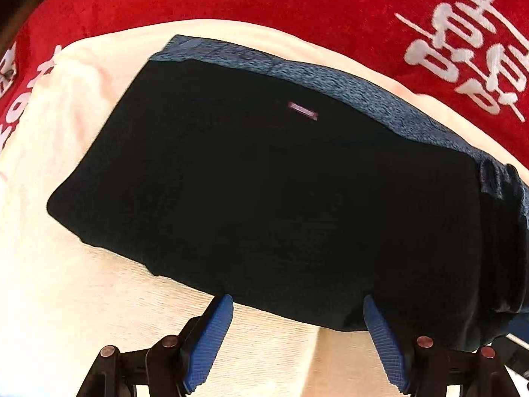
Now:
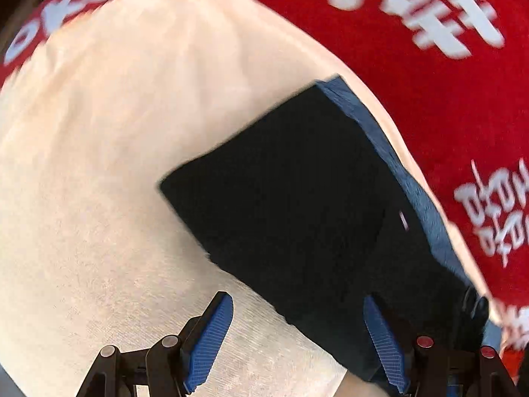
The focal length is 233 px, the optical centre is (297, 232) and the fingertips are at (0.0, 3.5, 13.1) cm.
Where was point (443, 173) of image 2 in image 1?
[373, 43]
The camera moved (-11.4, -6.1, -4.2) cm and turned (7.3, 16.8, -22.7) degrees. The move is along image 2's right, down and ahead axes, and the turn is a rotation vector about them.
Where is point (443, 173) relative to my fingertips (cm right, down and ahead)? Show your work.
Same point in image 1: (373, 43)
Lens distortion: noticeable, but triangulation still works here
Corrected for the turn = (373, 43) rotated by (-7.3, -16.8, 22.7) degrees = (351, 124)
Parallax in x = 351 - 443 = -92 px
Pixels from centre = 351 - 297 = 54 px
Depth = (focal length * move right - pixels from centre * move ahead) / parallax = (233 * (-11.4) - 54 * (-4.2)) / (-92) = (-2656.2 - (-226.8)) / (-92) = -2429.4 / (-92) = 26.4 cm
Right of the camera ≈ 20.0 cm
Down from the camera ≈ -8.1 cm
Offset = (right, down, depth) - fingertips = (20.0, -8.1, 26.4) - (0.0, 3.5, 13.1) = (20.0, -11.6, 13.3) cm
Is that point where the fingertips would close? no
